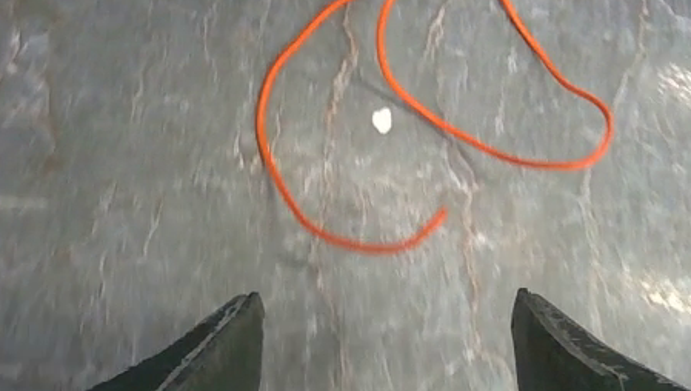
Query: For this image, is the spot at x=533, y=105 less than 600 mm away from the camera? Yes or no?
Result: yes
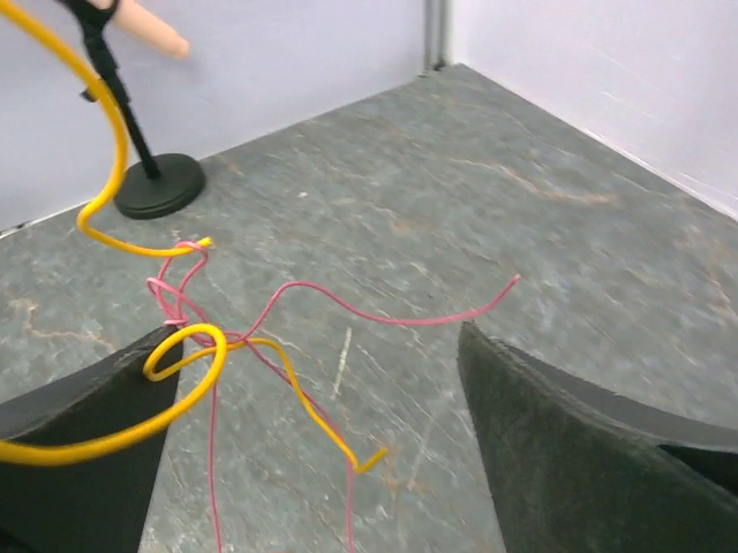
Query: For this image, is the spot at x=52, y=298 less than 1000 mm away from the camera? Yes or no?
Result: yes
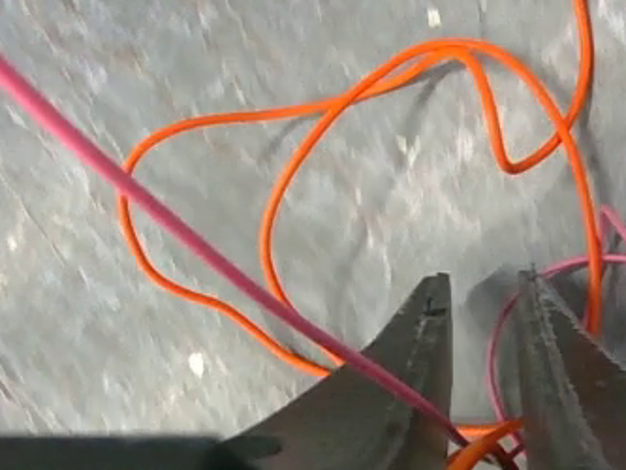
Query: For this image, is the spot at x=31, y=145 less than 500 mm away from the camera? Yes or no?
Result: yes
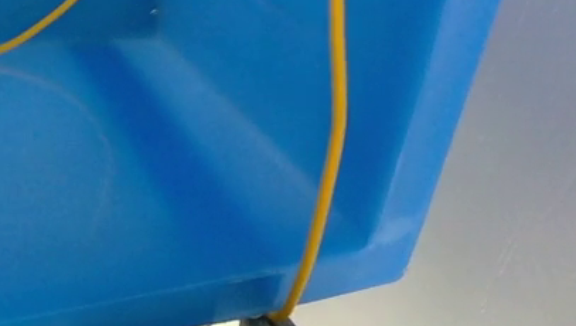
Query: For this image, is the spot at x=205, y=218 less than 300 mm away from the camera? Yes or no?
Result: yes
